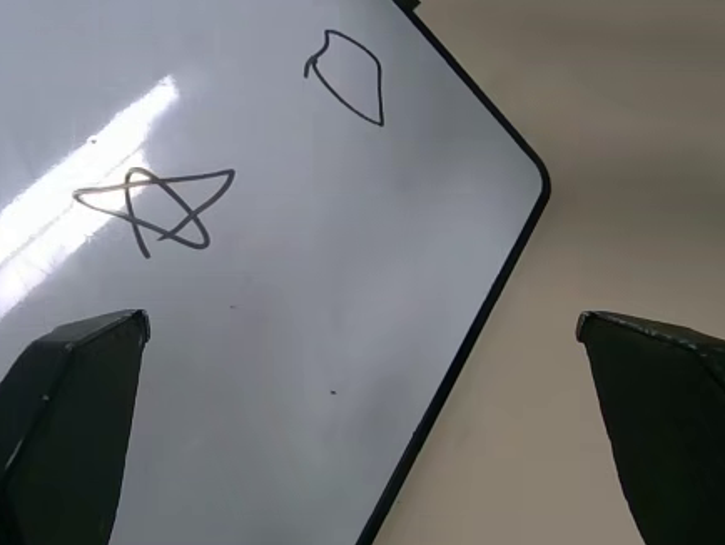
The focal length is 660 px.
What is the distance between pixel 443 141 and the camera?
0.930 ft

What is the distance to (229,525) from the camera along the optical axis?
0.17 meters

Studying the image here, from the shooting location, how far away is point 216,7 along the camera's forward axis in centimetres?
22.6

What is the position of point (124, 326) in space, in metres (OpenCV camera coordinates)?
(-0.035, 0.008, 0.096)

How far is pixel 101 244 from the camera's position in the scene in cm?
17.5

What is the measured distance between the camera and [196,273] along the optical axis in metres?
0.19

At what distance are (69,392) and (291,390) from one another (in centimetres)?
13.2

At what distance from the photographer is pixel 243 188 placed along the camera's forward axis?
0.21m

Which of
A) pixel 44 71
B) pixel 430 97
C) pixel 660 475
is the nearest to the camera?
pixel 660 475

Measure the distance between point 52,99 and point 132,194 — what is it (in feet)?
0.11

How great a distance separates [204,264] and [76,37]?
7.9cm

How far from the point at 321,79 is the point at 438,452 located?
142 mm

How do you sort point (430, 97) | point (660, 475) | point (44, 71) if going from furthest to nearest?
point (430, 97), point (44, 71), point (660, 475)

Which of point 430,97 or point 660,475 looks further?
point 430,97

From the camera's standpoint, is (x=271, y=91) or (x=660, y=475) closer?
(x=660, y=475)

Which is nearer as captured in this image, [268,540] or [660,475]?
[660,475]

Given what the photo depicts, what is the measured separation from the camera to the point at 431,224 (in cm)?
26.3

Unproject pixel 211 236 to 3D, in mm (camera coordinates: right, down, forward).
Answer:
(-46, -11, 196)

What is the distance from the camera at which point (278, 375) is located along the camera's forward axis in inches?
7.77

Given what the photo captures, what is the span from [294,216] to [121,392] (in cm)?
13.3

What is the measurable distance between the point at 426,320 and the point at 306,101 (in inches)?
3.60

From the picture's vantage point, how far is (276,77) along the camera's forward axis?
23.2 centimetres

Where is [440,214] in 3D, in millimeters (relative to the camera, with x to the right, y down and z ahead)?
(31, -23, 268)
